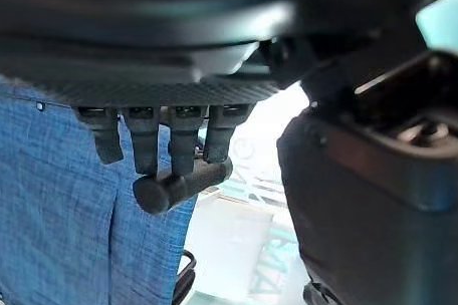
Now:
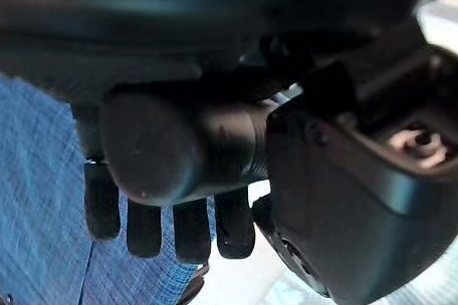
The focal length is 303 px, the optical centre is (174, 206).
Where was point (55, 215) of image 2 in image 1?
[73, 248]
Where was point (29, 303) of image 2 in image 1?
out of view
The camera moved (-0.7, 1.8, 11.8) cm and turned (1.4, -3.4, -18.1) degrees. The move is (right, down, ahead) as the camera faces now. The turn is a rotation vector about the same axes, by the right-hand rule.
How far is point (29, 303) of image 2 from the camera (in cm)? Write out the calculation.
In image 1: out of view, so can't triangulate
Estimated depth ≈ 45.2 cm
